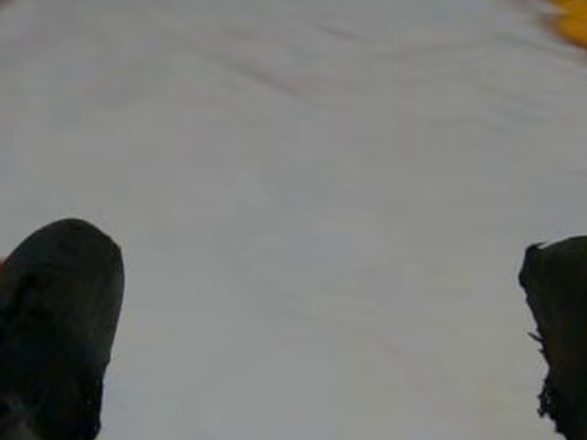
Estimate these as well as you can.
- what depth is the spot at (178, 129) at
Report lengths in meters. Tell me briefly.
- From where the picture was taken, the spot at (178, 129) is about 0.541 meters away.
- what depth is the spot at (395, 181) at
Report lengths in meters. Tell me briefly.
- From where the picture was taken, the spot at (395, 181) is about 0.449 meters away.
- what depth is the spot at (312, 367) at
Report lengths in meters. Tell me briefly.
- From where the picture was taken, the spot at (312, 367) is about 0.325 meters away.
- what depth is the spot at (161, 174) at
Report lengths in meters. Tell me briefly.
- From where the picture was taken, the spot at (161, 174) is about 0.485 meters away.
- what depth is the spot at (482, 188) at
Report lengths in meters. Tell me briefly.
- From where the picture was taken, the spot at (482, 188) is about 0.432 meters away.
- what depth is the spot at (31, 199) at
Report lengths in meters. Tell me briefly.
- From where the picture was taken, the spot at (31, 199) is about 0.473 meters away.
